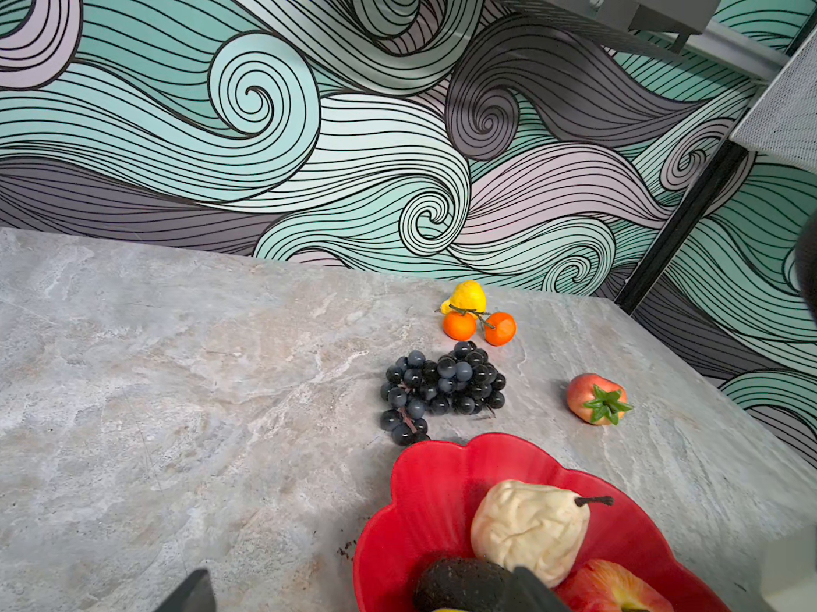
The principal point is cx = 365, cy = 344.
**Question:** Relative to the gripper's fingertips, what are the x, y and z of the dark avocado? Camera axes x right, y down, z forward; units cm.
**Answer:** (6.4, 7.9, 14.1)

